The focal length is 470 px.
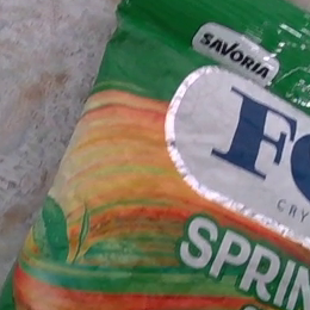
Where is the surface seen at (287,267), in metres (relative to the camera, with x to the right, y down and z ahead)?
(0.029, 0.025, 0.104)

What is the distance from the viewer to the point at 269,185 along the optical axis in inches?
4.17

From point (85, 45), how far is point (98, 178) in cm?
4.0

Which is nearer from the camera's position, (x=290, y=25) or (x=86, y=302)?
(x=86, y=302)

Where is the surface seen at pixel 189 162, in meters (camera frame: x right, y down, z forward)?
(0.007, 0.002, 0.102)

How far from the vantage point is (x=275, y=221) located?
105 millimetres

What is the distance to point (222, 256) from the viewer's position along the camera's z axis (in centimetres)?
10.0

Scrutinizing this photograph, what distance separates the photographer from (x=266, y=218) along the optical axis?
0.341 ft

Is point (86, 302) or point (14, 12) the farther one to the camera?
point (14, 12)

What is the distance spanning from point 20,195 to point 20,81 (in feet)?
0.09

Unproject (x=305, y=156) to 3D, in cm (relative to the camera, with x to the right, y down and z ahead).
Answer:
(3.6, 0.0, 11.2)

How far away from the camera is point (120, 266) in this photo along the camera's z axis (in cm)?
9.6

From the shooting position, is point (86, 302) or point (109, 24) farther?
point (109, 24)

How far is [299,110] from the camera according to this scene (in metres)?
0.12

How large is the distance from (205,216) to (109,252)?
22 mm

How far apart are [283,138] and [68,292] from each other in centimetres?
6.0

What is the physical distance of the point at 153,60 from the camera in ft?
0.36

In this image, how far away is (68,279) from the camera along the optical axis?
3.75 inches

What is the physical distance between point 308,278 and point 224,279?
2.0 centimetres

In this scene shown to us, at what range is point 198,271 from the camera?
98 millimetres

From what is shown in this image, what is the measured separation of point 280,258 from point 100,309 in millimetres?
41
